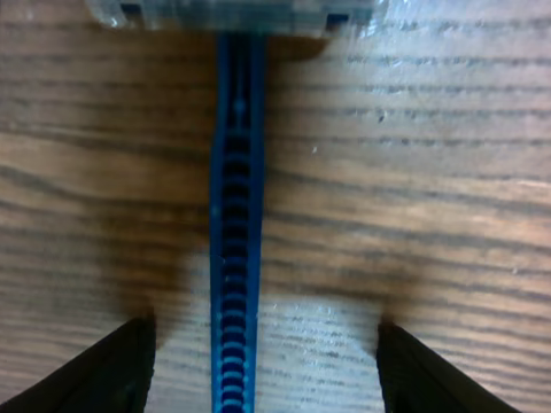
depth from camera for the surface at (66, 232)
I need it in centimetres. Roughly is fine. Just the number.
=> 9
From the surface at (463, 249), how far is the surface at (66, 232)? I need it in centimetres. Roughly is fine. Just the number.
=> 9
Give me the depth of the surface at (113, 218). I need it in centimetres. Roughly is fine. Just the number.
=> 9
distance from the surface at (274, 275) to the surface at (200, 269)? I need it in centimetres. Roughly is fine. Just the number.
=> 2
